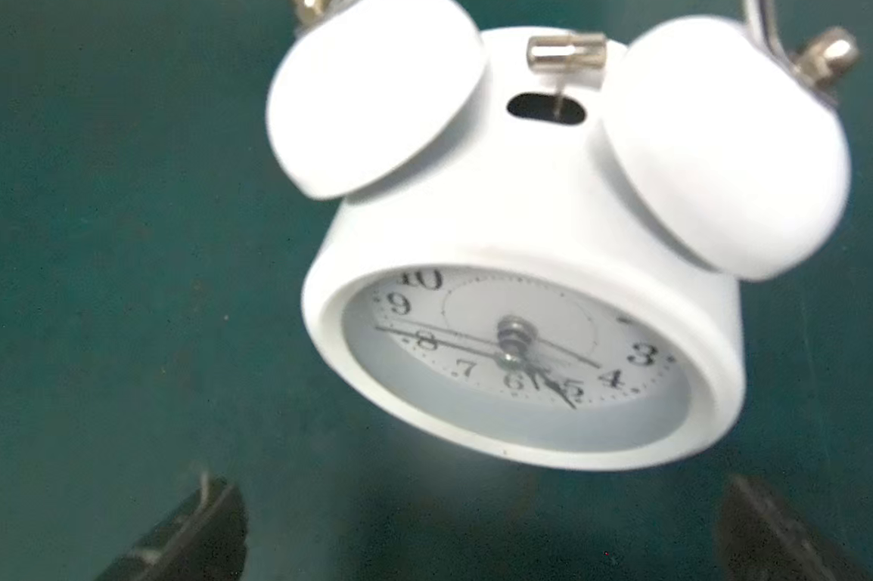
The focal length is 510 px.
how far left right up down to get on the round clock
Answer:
right 0.013 m, up 0.060 m
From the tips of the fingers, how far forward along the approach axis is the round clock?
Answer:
~0.007 m
